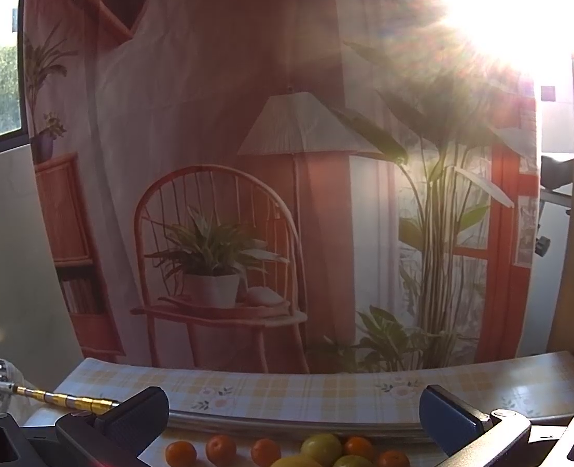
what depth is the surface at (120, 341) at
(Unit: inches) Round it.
39 in
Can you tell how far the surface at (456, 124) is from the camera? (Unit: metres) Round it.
0.67 m
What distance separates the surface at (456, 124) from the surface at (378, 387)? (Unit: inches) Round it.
19 in
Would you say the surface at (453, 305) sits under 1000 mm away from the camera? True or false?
true
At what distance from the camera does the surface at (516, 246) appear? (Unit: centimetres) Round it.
69 cm
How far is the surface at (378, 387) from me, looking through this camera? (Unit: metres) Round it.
0.53 m
